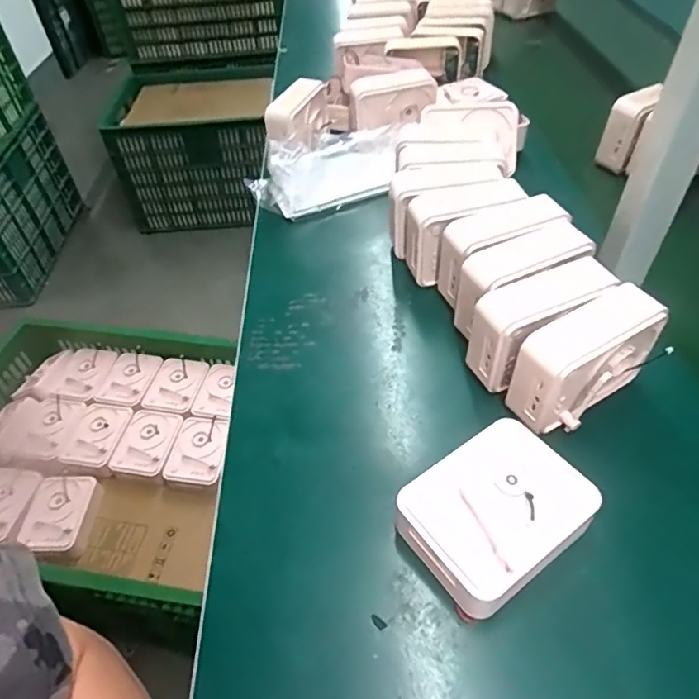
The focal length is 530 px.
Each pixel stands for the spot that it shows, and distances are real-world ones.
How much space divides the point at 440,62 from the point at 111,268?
1474mm

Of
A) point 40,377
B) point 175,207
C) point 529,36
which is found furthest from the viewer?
point 175,207

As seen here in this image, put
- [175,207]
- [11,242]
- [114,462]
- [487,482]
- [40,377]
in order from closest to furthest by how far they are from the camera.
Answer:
[487,482] → [114,462] → [40,377] → [11,242] → [175,207]

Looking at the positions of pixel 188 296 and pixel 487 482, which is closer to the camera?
pixel 487 482

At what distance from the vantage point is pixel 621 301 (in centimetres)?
43.1

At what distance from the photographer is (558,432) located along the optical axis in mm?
467

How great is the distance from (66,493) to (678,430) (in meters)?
0.874

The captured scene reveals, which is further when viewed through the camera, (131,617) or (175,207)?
(175,207)

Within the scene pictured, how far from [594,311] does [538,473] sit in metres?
0.139

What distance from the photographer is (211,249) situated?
200.5 cm

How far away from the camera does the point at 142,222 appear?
6.225 ft

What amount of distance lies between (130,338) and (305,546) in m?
0.780

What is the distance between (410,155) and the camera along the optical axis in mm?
619

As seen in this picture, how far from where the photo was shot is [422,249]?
1.858 feet

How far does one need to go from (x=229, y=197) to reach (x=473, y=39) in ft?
3.955

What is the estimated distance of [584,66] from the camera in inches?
47.32

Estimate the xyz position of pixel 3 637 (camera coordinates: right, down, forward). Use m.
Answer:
(-0.158, 0.132, 0.240)

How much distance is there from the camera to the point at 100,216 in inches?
76.68

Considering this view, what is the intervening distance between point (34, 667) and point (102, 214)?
77.70 inches

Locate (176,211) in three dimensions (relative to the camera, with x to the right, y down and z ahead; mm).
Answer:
(-620, -496, 1885)

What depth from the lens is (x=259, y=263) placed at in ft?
2.160

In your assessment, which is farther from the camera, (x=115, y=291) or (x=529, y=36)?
(x=115, y=291)

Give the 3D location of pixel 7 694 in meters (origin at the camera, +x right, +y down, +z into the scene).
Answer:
(-0.149, 0.150, 0.229)
